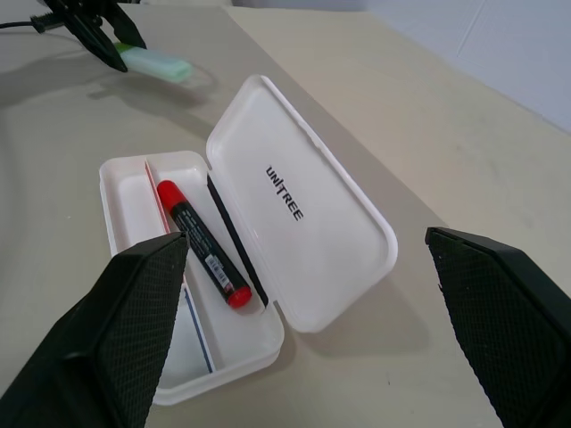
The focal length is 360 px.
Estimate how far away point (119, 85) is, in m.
0.400
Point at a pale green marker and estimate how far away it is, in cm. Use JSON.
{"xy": [145, 61], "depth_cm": 34.7}
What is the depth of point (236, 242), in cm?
28.1
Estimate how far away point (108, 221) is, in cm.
26.0
